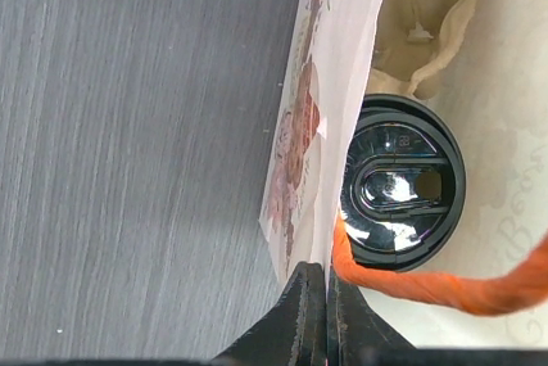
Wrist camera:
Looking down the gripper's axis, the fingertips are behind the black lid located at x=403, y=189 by 78 mm.
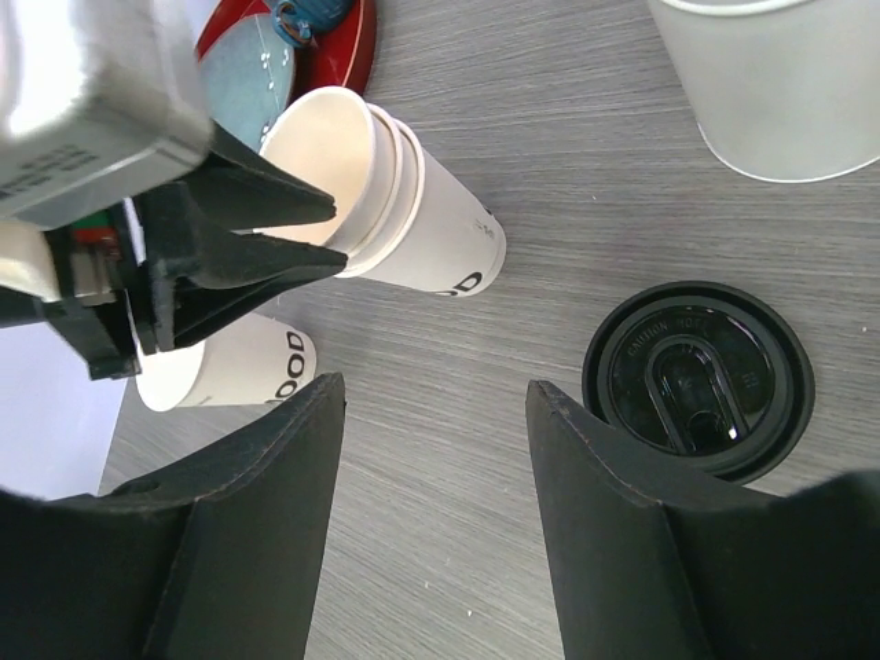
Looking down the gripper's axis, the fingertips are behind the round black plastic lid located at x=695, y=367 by 45 mm.
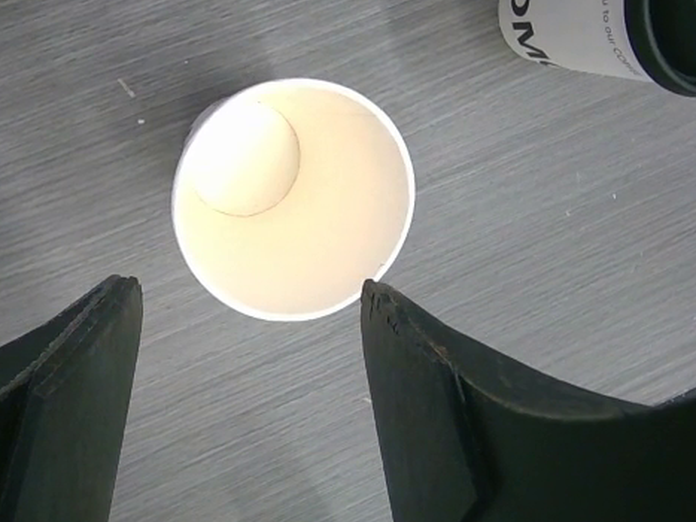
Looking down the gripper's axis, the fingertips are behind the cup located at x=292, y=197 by 122 mm.
